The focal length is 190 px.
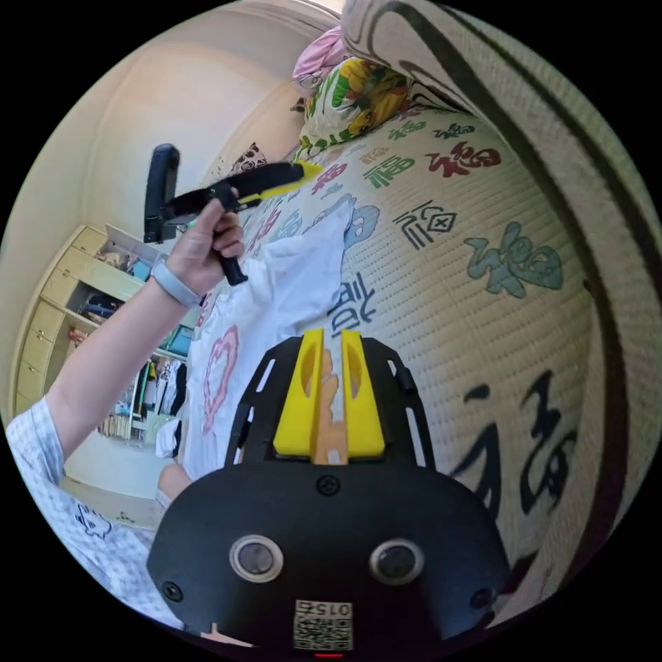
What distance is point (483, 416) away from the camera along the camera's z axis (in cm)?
9.2

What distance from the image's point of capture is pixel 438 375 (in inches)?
4.82

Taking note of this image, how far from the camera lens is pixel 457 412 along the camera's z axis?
10.5 centimetres

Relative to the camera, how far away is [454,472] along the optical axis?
0.296 ft

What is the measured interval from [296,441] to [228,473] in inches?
0.98

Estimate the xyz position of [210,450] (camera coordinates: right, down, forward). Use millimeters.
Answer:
(-260, 253, 337)

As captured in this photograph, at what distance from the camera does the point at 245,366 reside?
1.036 ft

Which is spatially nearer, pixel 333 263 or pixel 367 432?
pixel 367 432

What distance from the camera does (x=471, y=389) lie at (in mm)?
104

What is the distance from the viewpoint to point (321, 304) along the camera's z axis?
231 millimetres

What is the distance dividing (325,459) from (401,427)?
12.6 centimetres

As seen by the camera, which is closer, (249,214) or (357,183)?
(357,183)

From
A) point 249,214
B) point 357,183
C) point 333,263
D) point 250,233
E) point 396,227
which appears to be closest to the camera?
point 396,227

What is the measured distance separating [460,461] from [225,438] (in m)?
0.361

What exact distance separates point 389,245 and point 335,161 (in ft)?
1.548

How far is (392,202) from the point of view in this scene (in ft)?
0.712

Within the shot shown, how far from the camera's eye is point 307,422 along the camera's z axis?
0.067 metres

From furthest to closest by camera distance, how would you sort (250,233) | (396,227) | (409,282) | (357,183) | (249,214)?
(249,214)
(250,233)
(357,183)
(396,227)
(409,282)

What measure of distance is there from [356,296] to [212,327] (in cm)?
56.0

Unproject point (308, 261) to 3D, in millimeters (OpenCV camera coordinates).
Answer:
(-31, -115, 289)

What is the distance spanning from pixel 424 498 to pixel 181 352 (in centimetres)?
290.8

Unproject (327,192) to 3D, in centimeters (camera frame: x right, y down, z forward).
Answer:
(-0.3, -31.5, 36.2)

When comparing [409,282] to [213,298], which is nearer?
[409,282]
